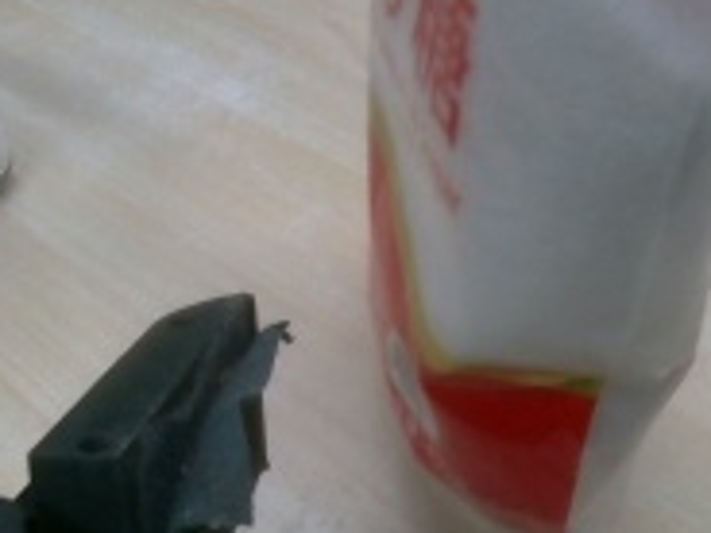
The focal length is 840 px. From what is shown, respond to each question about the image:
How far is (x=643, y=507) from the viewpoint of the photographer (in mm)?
172

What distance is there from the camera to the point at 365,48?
1.054 feet

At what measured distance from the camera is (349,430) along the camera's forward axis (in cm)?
19.2

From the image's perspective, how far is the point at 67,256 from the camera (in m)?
0.24

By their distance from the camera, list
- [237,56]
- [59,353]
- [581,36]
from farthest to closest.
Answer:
[237,56], [59,353], [581,36]

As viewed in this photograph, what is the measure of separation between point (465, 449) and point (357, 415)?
2.34 inches

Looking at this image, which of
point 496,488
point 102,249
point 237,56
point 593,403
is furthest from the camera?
point 237,56

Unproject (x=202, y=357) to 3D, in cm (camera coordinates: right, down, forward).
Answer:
(-1.5, 0.9, 8.5)

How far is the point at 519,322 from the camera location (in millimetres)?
115

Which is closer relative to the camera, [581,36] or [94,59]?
[581,36]

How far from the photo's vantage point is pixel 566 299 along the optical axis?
10.9 cm

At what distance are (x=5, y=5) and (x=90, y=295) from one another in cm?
18.6

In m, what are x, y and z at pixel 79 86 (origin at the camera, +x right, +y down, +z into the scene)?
(-0.096, -0.063, 0.310)

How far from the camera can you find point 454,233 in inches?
4.56

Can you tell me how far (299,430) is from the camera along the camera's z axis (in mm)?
193

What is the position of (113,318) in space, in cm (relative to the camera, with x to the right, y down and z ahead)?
(-6.1, 1.4, 22.3)

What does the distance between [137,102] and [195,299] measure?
4.05 inches

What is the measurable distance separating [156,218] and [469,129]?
6.49 inches

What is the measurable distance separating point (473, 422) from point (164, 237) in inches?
5.46

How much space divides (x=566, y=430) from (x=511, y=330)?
0.067 ft

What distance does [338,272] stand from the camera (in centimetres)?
23.1

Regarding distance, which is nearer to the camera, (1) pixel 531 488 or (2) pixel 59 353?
(1) pixel 531 488

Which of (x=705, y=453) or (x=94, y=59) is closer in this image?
(x=705, y=453)
